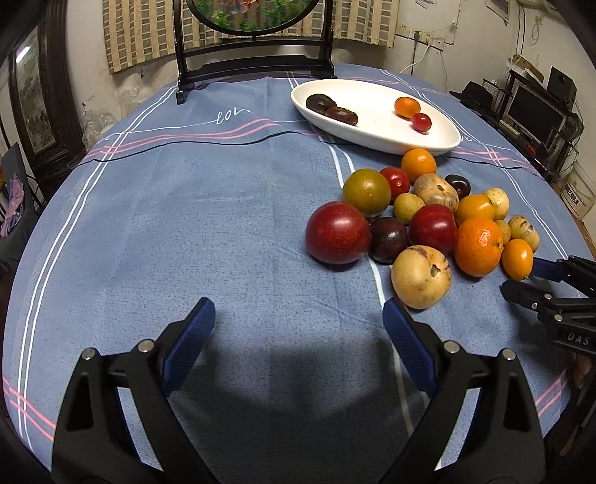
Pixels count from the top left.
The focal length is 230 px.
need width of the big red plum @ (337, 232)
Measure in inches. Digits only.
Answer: 1.6
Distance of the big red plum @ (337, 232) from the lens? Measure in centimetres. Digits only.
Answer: 12.8
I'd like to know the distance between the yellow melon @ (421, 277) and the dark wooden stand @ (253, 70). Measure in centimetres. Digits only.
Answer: 54.0
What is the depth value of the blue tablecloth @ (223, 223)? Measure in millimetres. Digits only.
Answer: 169
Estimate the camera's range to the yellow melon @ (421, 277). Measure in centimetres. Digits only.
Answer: 11.6
